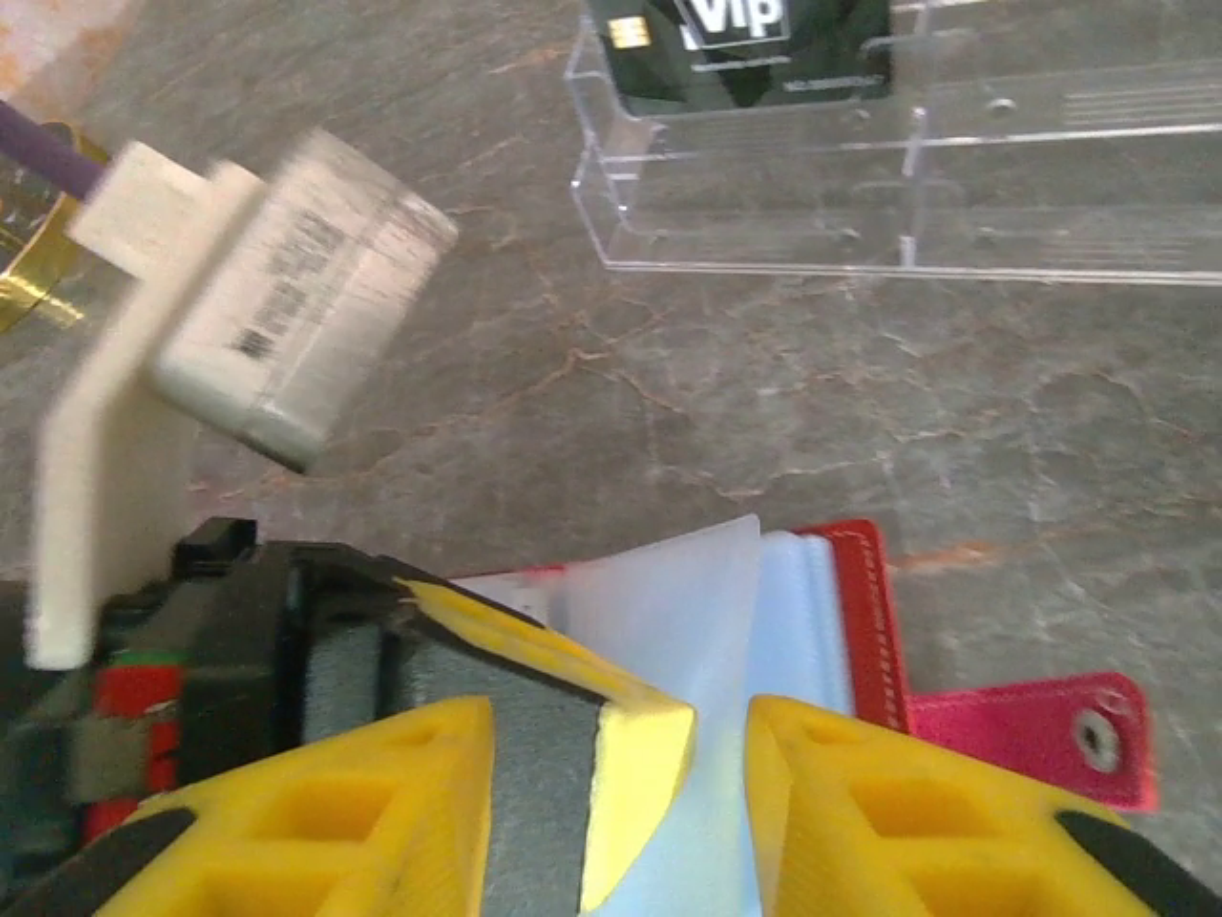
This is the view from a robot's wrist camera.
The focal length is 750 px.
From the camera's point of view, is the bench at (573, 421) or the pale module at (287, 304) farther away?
the bench

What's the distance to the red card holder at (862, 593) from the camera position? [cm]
roughly 17.3 cm

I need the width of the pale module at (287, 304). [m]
roughly 0.022 m

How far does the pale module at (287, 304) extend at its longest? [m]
roughly 0.040 m

